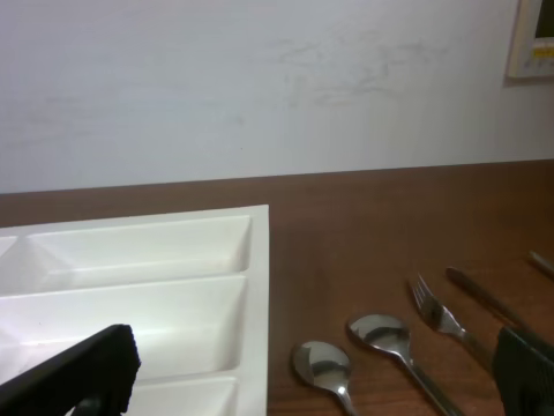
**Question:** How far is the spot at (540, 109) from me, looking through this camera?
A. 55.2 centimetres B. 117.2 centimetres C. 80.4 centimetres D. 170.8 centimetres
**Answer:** A.

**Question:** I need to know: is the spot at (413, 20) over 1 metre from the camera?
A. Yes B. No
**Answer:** B.

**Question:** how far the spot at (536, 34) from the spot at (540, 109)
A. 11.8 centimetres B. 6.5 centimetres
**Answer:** A.

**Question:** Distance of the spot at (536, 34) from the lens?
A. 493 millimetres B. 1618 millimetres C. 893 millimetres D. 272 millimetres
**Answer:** A.

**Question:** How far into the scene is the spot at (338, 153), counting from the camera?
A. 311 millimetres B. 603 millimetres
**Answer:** B.

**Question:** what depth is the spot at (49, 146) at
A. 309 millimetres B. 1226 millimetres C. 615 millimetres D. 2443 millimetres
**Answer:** C.

